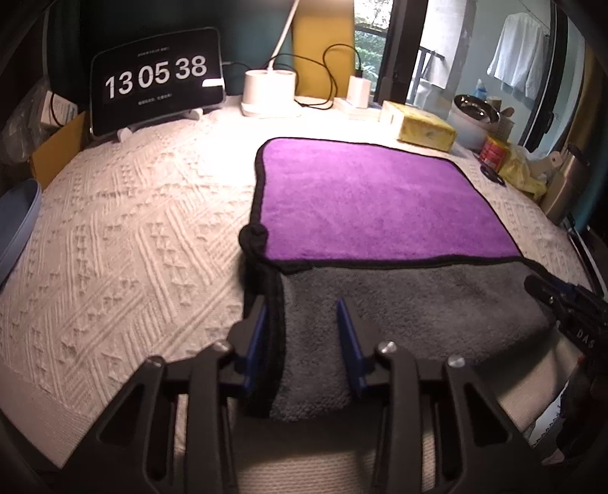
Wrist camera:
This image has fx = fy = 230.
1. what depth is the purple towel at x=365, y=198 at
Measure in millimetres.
207 mm
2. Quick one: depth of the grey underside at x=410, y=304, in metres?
0.125 m
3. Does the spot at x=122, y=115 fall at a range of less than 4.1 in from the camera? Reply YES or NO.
NO
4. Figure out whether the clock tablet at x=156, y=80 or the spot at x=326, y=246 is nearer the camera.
The spot at x=326, y=246
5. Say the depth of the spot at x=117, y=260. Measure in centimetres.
13.4 cm
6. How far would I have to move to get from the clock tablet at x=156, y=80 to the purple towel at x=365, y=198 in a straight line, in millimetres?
394 mm
